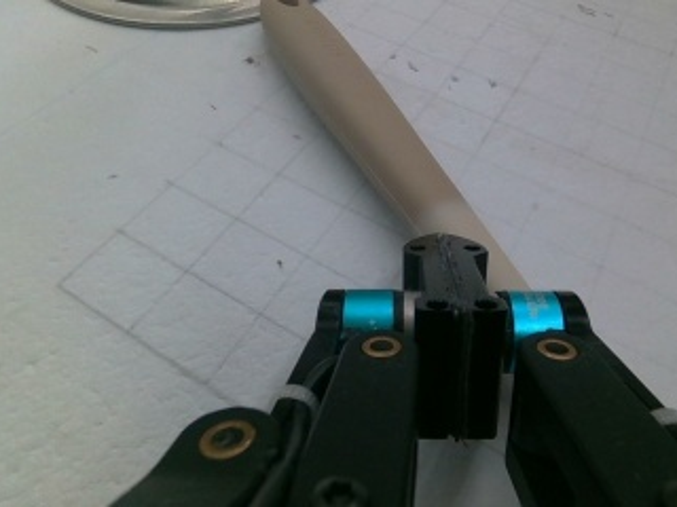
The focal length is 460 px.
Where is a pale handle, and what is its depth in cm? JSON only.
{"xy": [348, 98], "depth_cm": 13.7}
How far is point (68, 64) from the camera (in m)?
0.16
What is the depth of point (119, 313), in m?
0.11
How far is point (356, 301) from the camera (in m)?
0.08
